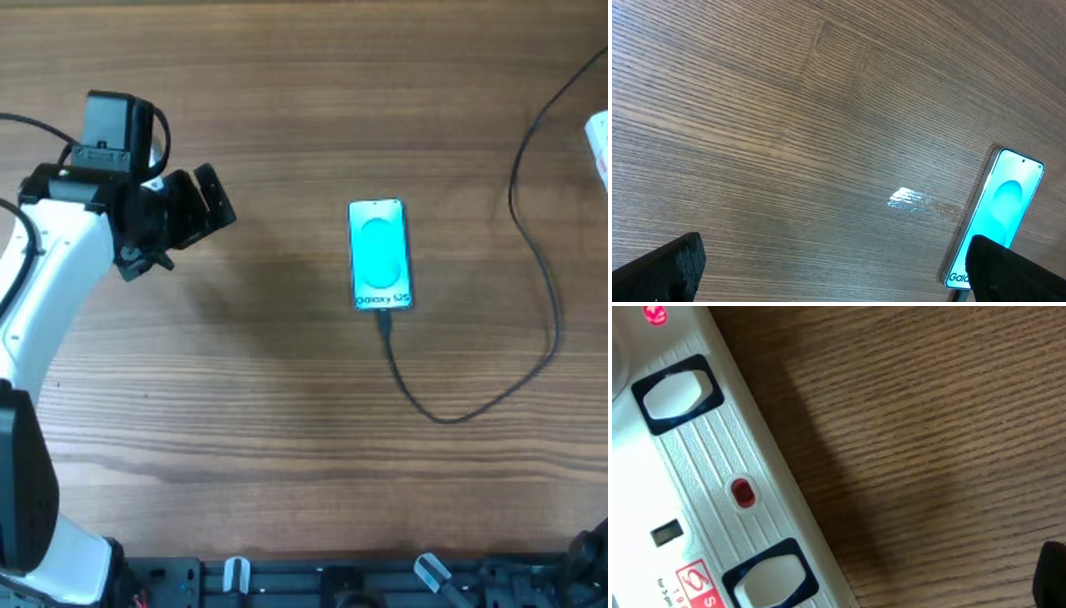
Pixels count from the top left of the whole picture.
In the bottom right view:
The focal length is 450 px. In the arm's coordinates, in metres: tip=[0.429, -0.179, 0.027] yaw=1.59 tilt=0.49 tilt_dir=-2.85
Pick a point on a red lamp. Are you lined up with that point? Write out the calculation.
Red lamp: pixel (653, 315)
Going straight down, the gripper lands at: (838, 522)
Offset right in the image ≈ -0.048 m
Offset up in the image ≈ 0.058 m
Image right, in the arm's axes = (cos(yaw), sin(yaw)) = (cos(1.59), sin(1.59)) = (-0.019, 1.000)
Image up, in the arm's axes = (-sin(yaw), cos(yaw)) = (-1.000, -0.019)
Move = offset right * image right + offset up * image up = -0.048 * (-0.019, 1.000) + 0.058 * (-1.000, -0.019) = (-0.057, -0.049) m
Target = tip + move = (0.429, -0.179) + (-0.057, -0.049) = (0.372, -0.228) m
Length of the move = sqrt((-0.057)^2 + (-0.049)^2) = 0.075 m
Lined up (within 0.02 m)? 0.075 >= 0.02, so no
